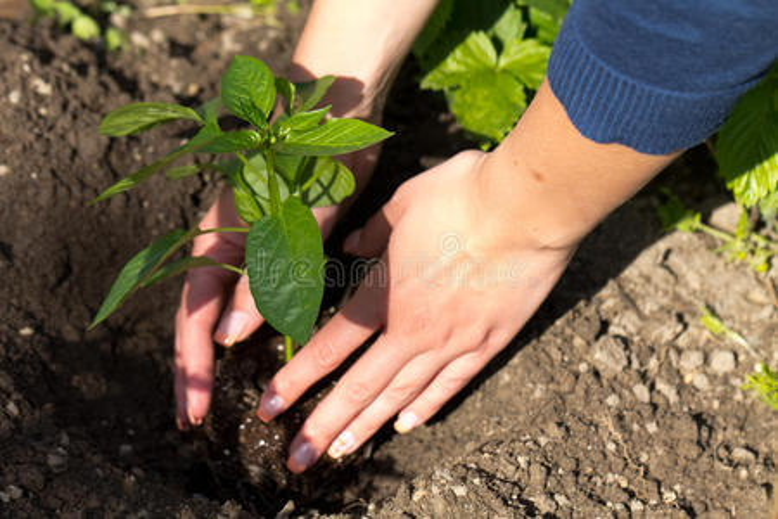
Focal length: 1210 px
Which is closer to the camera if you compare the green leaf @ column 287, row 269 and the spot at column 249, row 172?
The green leaf @ column 287, row 269

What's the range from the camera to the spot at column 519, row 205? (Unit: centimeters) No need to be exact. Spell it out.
Sixty-nine centimetres

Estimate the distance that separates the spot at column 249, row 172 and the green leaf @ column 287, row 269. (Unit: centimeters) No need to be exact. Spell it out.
Twelve centimetres

